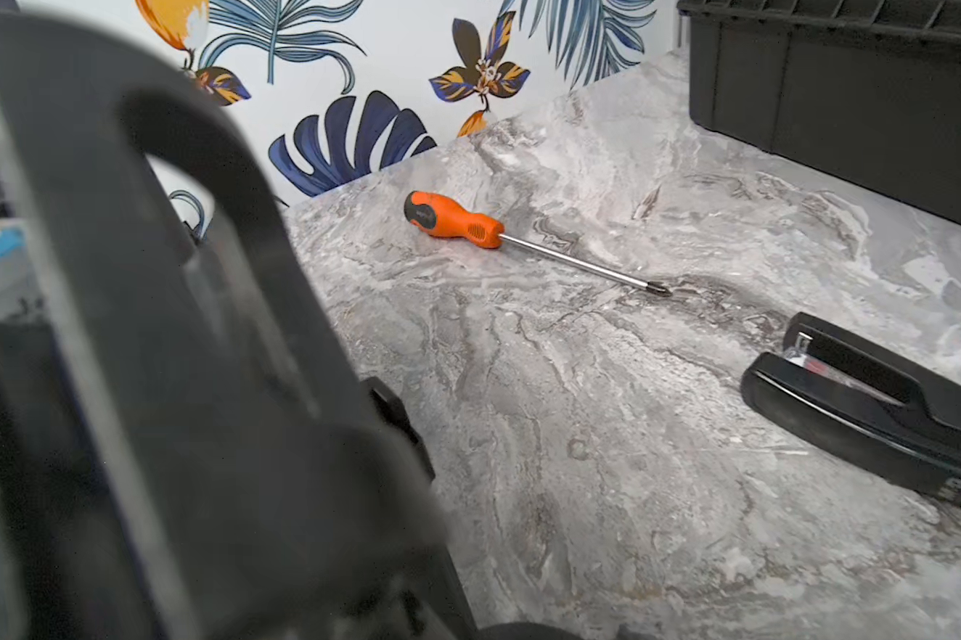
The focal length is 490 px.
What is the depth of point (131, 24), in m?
0.509
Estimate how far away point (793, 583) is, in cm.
20.2
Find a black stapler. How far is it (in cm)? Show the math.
Pixel: (871, 407)
Edge pixels: (868, 470), (919, 365)
Apparent span = sqrt((919 - 868)^2 + (470 - 365)^2) = 117 px
Real span: about 4.9 cm
Distance = focal length * real span / apparent span = 490 * 4.9 / 117 = 20.5 cm
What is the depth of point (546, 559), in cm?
23.1
